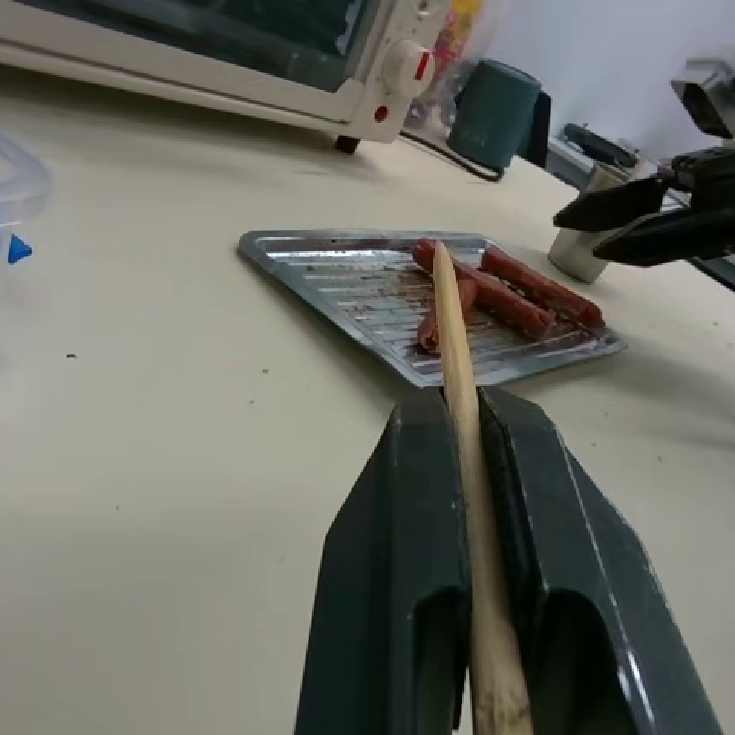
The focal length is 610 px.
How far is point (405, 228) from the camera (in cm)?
40.5
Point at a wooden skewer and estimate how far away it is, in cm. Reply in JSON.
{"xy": [499, 695], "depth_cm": 6.0}
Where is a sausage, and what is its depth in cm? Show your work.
Pixel: (499, 264)
Edge pixels: (483, 255), (603, 325)
Size in pixels = √((603 − 483)² + (325 − 255)²) = 139 px
True size ≈ 9.1 cm
Distance from the camera = focal length × true size ÷ size in pixels = 610 × 9.1 ÷ 139 = 39.9 cm
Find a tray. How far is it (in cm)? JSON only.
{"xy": [360, 276], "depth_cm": 31.1}
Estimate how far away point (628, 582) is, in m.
0.062
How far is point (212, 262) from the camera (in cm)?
26.4
